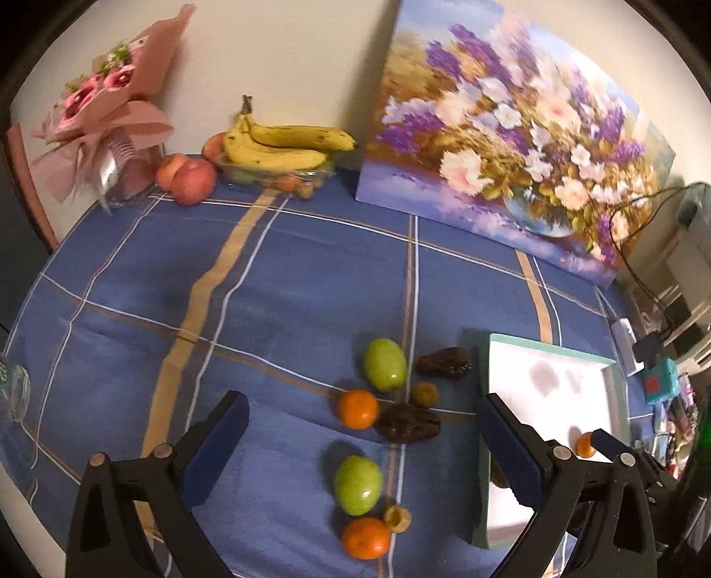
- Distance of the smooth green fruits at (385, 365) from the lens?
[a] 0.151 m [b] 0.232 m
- b
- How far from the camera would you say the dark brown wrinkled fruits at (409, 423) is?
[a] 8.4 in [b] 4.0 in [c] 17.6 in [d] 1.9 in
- a
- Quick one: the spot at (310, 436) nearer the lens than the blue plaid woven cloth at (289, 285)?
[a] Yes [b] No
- a
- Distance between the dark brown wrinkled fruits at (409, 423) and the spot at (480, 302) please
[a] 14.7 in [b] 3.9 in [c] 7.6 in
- c
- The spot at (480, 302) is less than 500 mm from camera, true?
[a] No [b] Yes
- b
